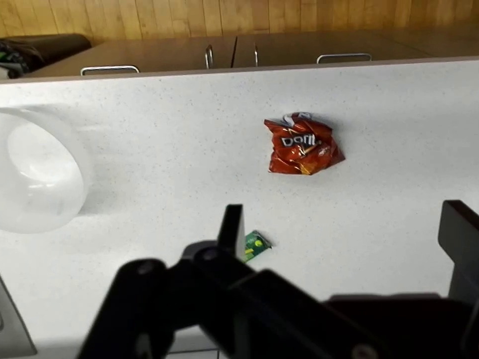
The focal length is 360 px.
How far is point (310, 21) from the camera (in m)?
1.361
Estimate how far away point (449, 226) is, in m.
0.149
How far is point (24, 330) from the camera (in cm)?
77.9
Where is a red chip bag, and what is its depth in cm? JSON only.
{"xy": [307, 152], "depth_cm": 58.4}
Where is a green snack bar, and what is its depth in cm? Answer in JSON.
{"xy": [258, 245], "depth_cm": 69.5}
